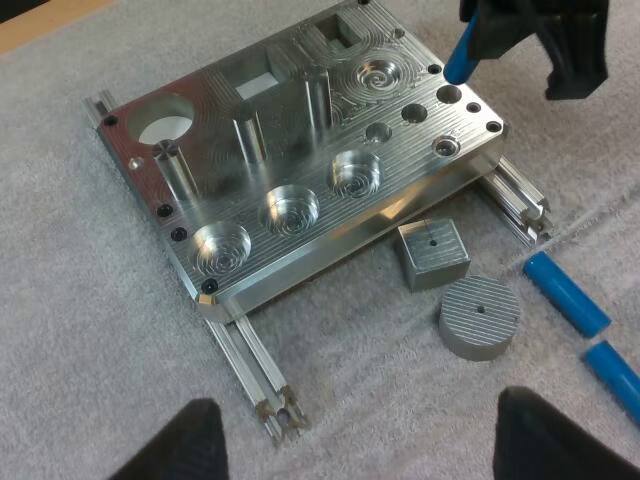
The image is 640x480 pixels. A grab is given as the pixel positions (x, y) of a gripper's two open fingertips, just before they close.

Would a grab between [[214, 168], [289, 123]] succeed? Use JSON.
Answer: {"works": true}

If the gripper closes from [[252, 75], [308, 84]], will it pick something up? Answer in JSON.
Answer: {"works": false, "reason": "misses"}

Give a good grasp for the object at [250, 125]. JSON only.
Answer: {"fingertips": [[224, 150], [278, 136]]}

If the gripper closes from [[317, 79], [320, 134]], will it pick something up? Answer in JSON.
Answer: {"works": true}

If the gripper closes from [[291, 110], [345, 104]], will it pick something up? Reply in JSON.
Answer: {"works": true}

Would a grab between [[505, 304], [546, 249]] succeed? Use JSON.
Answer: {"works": false, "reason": "blocked"}

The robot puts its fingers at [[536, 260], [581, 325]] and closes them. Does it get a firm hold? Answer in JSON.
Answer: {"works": false, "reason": "too_narrow"}

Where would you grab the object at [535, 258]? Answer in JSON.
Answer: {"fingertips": [[540, 311], [584, 282]]}

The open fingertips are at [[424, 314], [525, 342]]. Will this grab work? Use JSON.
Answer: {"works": true}

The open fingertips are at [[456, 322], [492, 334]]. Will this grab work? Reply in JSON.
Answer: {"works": false, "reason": "too_narrow"}

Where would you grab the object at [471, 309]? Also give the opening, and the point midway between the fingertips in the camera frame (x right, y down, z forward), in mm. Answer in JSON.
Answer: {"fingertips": [[424, 304], [528, 342]], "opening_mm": 71, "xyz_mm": [95, 48, 407]}

